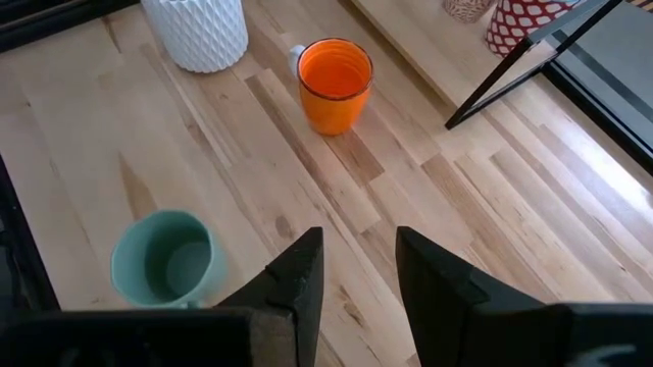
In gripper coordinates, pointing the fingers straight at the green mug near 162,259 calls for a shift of 19.9 centimetres left and 14.8 centimetres down.
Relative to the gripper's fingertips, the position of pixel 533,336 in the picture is lower.
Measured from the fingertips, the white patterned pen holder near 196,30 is 41.0 centimetres away.
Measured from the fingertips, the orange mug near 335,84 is 35.0 centimetres away.
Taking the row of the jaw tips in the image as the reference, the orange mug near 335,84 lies above it.
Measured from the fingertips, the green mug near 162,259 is 32.9 centimetres away.
